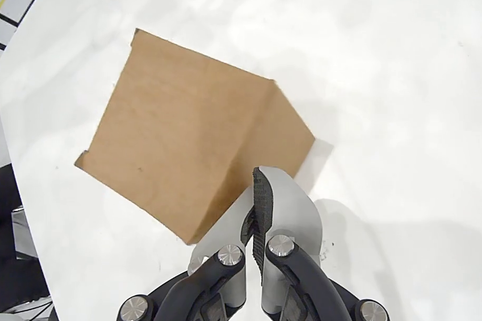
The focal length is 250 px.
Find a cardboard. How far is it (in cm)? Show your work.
Pixel: (186, 128)
Endpoints: (162, 223), (233, 67)
Span in pixels = sqrt((233 - 162)**2 + (223 - 67)**2) = 171 px
True span ~ 7.9 cm
Distance from the camera = focal length * true span / span in pixels = 250 * 7.9 / 171 = 11.5 cm
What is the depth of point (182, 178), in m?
0.118
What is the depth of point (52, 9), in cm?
37.5
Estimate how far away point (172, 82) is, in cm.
12.2
